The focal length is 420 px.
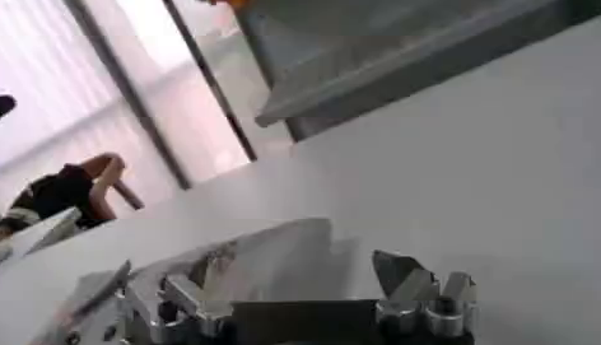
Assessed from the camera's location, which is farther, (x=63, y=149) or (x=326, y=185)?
(x=63, y=149)

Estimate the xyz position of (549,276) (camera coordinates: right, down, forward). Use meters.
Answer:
(0.130, 0.054, 0.224)

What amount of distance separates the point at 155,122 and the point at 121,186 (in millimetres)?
388

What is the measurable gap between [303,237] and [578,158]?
0.208 metres

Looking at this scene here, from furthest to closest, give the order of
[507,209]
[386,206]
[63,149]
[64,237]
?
1. [63,149]
2. [64,237]
3. [386,206]
4. [507,209]

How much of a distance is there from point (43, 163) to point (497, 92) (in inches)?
89.51

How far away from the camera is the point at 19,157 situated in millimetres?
2130

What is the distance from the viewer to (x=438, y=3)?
130.3 centimetres

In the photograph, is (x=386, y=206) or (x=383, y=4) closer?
(x=386, y=206)

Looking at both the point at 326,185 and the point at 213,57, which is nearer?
the point at 326,185

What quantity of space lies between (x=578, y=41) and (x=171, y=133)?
67.47 inches

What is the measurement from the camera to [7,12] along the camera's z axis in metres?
1.787

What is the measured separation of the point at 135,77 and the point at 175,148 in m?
0.361

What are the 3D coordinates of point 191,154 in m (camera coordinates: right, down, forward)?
(-0.513, -0.083, 1.962)

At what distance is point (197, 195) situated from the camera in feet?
2.041

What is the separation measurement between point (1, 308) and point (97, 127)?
155.6 centimetres

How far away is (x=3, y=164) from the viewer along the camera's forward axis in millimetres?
2168

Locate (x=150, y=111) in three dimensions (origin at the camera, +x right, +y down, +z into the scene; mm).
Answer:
(-684, -278, 1895)

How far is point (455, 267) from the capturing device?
260 millimetres

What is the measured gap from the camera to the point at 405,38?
1.120m

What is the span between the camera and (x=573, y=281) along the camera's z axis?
0.705ft

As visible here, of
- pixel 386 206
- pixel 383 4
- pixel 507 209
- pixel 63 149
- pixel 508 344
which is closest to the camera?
pixel 508 344

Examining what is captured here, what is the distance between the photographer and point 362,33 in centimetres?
140.4
